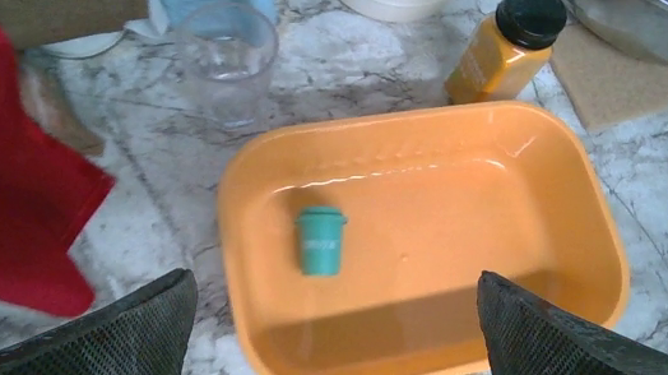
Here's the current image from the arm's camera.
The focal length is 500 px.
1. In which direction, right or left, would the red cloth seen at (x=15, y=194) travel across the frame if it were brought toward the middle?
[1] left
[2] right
2
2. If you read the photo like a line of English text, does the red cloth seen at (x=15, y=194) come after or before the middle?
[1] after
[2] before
2
